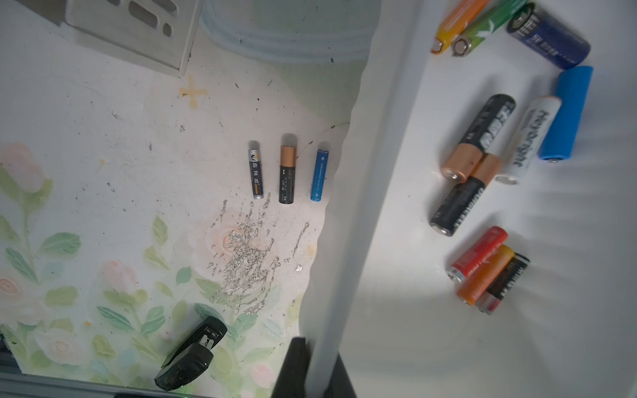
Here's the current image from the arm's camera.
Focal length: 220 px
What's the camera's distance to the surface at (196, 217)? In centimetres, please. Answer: 23.1 cm.
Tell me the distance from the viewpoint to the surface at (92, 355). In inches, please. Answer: 12.1 in.
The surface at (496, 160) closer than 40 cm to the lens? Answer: Yes.
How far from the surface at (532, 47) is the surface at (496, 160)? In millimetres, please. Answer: 74 mm.
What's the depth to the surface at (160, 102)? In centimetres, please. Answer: 19.5 cm.
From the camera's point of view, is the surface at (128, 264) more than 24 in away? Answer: No.
